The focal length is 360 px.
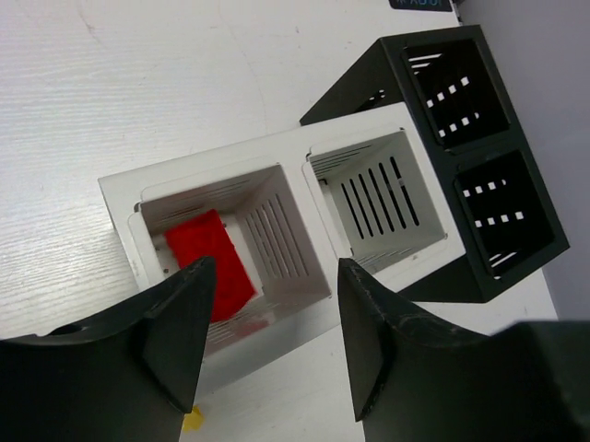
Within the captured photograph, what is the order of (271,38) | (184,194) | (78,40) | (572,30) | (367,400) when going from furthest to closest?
(572,30), (271,38), (78,40), (184,194), (367,400)

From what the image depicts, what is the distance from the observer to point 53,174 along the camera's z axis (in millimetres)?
263

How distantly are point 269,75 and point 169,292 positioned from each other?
0.975 feet

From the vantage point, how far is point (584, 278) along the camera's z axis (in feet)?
1.533

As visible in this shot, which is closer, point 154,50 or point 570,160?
point 154,50

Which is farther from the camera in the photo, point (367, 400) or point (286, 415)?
point (286, 415)

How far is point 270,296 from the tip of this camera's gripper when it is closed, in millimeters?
128

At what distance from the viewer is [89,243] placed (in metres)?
0.265

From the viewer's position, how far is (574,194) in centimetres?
45.7

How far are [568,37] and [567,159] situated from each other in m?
0.147

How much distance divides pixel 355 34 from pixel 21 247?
380 mm

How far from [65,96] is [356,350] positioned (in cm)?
29.0

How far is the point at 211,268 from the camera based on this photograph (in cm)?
14.2

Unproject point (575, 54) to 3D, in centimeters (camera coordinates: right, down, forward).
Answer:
(34.5, -20.4, 43.0)

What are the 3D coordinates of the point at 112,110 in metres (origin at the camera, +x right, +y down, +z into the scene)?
(-0.141, -0.091, 0.287)

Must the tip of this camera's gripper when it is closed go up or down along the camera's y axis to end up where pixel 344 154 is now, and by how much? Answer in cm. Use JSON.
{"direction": "up", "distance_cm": 6.3}

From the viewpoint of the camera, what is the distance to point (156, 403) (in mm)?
86

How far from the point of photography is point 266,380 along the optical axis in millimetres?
299

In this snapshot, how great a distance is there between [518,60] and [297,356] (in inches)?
19.07

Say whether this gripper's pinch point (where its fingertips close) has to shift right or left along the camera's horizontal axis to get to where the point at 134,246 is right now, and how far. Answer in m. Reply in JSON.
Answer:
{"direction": "left", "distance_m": 0.062}

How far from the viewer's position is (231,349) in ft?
0.539

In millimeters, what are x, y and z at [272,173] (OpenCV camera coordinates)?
(-9, -28, 203)

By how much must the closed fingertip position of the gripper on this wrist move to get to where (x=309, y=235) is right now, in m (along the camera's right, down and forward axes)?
(0.016, -0.011, 0.040)

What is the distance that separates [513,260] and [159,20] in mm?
350

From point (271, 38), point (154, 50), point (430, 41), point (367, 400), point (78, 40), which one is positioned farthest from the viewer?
point (271, 38)

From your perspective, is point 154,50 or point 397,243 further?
point 154,50

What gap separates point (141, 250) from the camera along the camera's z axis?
0.157m
